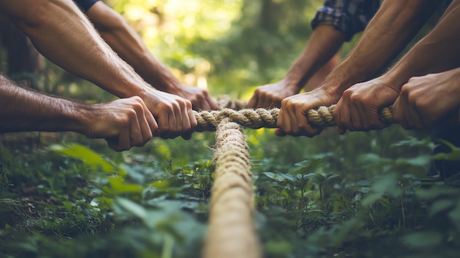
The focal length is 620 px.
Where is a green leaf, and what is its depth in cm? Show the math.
Position in the image: (84, 156)
Edges: (53, 145), (115, 168)
Size in pixels = √((115 − 53)² + (168 − 145)²) = 66 px
True size ≈ 9.0 cm
Distance from the camera = focal length × true size / size in pixels = 620 × 9.0 / 66 = 84.5 cm
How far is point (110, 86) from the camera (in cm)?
121.1
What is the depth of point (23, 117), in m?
1.084
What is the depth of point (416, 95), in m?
1.009
